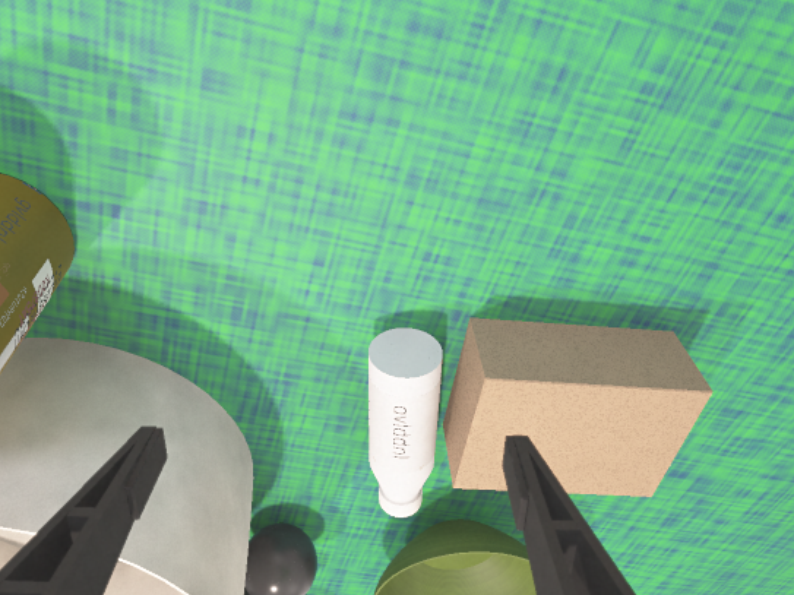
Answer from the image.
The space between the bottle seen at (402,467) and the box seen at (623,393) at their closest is 0.8 centimetres.
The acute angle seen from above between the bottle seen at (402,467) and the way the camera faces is 6°.
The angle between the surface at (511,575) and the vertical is 43°.
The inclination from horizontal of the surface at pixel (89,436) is 87°.
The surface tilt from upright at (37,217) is 0°.
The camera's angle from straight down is 38°.
